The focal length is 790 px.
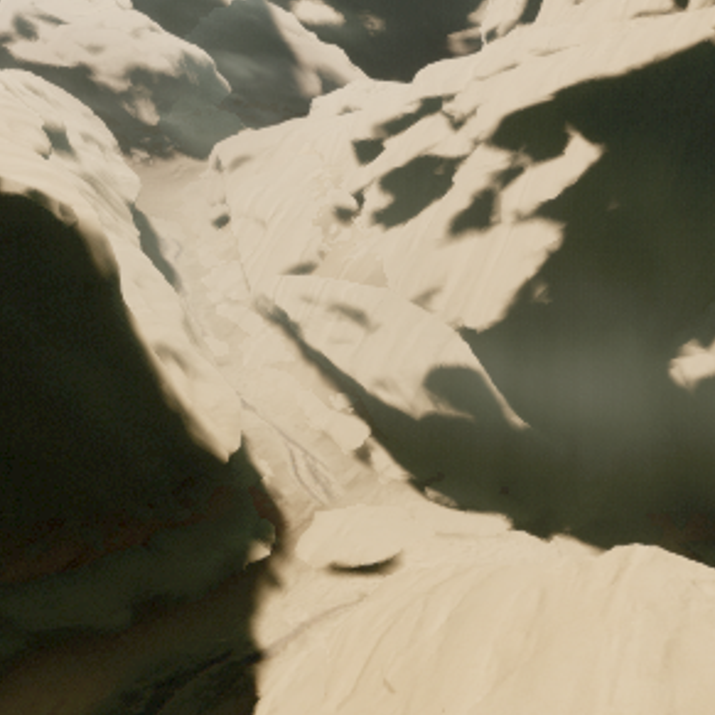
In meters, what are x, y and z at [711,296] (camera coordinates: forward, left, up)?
(31.69, -14.54, 2.47)

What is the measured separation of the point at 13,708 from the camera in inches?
739

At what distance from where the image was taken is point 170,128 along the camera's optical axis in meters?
57.5

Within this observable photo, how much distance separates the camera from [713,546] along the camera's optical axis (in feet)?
103

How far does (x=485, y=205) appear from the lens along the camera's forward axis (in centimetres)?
3473

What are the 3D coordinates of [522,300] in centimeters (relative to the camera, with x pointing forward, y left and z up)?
(3181, -676, 225)

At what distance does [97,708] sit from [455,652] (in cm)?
993

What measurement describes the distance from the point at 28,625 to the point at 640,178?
2624 cm

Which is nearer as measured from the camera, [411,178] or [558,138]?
[558,138]

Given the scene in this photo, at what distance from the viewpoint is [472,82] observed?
37.1 m

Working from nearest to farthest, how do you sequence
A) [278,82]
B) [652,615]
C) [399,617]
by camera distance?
[652,615]
[399,617]
[278,82]

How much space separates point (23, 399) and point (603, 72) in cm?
2425

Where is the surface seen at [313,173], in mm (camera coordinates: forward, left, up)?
(43726, 2287, 9974)

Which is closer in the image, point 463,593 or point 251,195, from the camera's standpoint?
point 463,593

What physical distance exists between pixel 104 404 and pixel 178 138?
134 feet

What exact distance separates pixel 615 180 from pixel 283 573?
19.5m

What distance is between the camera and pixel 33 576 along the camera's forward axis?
20.8 m

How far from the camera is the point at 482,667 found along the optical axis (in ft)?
42.6

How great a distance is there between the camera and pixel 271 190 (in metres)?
42.8

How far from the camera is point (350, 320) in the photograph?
115 feet

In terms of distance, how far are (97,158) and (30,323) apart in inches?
844

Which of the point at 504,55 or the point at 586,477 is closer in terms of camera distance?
the point at 586,477

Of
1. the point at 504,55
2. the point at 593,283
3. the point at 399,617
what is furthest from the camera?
the point at 504,55
